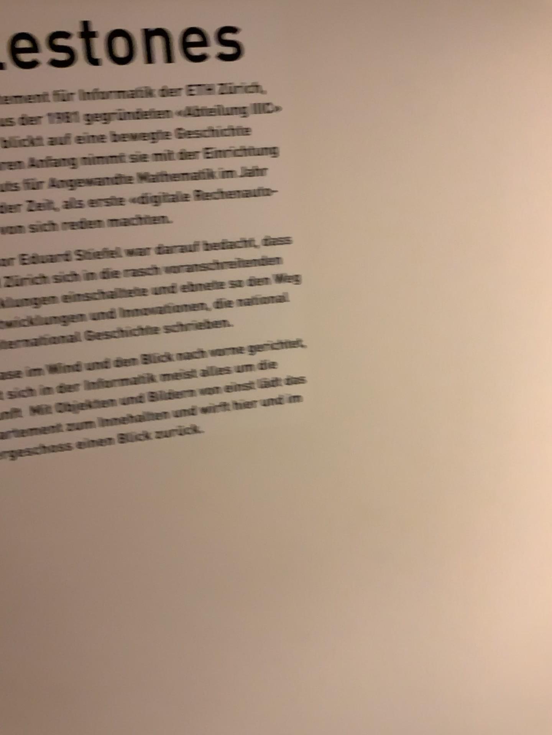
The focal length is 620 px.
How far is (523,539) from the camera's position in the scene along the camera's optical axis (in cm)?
119

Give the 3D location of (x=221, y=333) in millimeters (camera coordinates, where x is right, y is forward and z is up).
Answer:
(-91, 1047, 45)

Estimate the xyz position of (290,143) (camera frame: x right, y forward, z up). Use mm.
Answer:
(26, 1028, 361)

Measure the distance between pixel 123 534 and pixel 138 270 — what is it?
45 cm

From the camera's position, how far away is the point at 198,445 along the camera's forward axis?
3.49 feet

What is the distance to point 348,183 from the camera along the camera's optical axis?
3.46ft

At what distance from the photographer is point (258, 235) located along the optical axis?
1.04 meters

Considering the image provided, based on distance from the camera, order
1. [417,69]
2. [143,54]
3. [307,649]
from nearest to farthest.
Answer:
[143,54] → [417,69] → [307,649]

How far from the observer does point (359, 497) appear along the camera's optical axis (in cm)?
113

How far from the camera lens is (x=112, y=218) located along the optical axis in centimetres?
100

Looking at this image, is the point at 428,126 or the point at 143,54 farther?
the point at 428,126

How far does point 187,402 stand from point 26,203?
1.34ft

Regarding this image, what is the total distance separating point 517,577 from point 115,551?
77cm

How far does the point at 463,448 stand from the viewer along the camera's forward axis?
3.77 feet

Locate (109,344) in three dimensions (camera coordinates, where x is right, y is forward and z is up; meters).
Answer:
(-0.27, 1.02, 0.02)

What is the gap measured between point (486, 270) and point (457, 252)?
0.21ft

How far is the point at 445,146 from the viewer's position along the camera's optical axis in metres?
1.07

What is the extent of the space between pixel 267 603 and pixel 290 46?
3.16ft

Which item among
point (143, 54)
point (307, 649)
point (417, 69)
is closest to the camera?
point (143, 54)

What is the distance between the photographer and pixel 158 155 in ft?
3.26

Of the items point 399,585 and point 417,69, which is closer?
point 417,69

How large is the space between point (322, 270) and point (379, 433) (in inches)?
12.4

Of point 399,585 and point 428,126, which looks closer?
point 428,126
